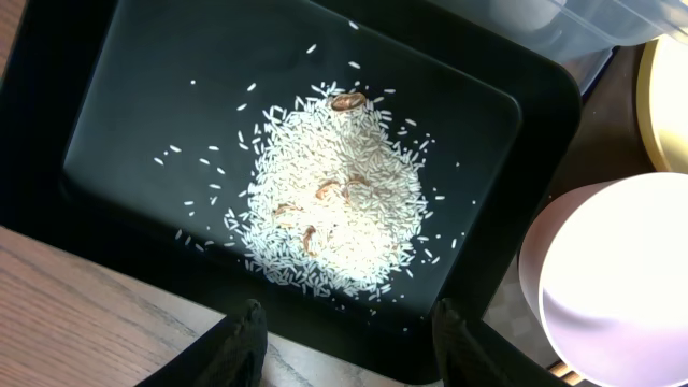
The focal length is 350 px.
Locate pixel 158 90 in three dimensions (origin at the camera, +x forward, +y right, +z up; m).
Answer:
(0.207, -0.112, 0.062)

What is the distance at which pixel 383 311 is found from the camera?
0.23m

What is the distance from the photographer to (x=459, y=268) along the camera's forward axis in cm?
22.2

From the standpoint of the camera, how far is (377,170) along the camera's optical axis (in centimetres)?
21.0

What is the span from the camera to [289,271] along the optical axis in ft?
0.73

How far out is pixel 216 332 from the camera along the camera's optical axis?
7.4 centimetres

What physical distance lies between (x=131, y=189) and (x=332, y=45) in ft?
0.49

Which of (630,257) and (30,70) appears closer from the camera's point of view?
(30,70)

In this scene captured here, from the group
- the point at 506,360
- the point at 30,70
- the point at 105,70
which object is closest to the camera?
the point at 506,360

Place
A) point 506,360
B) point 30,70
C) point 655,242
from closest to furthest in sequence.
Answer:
1. point 506,360
2. point 30,70
3. point 655,242

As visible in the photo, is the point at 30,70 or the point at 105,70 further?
the point at 105,70

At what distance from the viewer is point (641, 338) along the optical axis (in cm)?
21.4

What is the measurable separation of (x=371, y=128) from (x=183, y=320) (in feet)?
0.57

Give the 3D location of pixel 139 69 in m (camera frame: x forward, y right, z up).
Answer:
(0.205, -0.123, 0.074)

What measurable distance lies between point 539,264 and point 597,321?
0.09 m

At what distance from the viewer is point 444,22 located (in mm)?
176

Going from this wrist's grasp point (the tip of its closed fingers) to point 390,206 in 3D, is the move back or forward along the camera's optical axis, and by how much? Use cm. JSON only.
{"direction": "forward", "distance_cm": 11.7}

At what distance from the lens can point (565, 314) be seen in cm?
22.8

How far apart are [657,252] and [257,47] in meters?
0.29

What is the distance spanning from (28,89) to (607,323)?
1.200 feet

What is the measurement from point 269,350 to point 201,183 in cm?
12.0

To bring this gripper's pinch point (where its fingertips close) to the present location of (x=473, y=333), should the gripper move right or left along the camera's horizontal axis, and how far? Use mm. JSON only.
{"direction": "right", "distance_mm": 27}

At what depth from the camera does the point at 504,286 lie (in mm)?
229

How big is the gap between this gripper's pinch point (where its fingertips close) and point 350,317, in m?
0.14

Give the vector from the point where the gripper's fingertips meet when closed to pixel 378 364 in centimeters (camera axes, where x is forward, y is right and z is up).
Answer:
(10.1, 1.9, -6.3)

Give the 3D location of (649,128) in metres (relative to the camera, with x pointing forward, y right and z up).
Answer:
(0.205, 0.180, 0.039)
